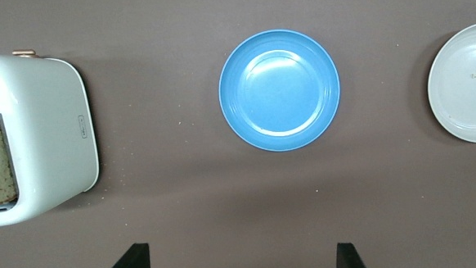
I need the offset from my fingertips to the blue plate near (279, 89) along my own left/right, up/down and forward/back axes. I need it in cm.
3.4 cm to the right; 9.7 cm up; 38.4 cm forward
